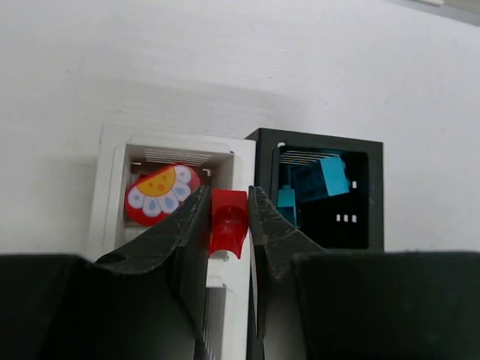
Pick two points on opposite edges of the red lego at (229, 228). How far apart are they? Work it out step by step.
True size: about 2.6 cm
Endpoints: (228, 251), (231, 190)
Apparent size = sqrt((231 - 228)^2 + (251 - 190)^2) = 61 px
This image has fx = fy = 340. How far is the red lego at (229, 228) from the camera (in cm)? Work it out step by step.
Depth = focal length * true size / apparent size = 340 * 2.6 / 61 = 14.5 cm
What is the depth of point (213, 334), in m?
0.25
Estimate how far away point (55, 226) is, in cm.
32.4
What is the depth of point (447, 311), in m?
0.03
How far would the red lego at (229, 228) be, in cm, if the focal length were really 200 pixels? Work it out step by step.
Depth = focal length * true size / apparent size = 200 * 2.6 / 61 = 8.5 cm
